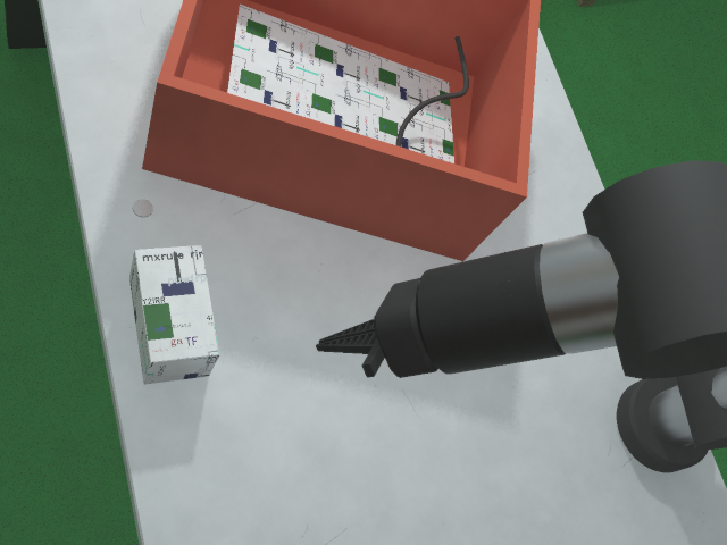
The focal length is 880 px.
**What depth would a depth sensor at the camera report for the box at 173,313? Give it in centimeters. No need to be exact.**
87 cm

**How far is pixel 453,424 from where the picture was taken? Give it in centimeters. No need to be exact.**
100 cm

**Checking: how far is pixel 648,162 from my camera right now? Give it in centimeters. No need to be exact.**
213 cm

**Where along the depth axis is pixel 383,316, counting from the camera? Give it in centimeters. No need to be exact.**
54 cm

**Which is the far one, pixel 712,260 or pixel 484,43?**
pixel 484,43

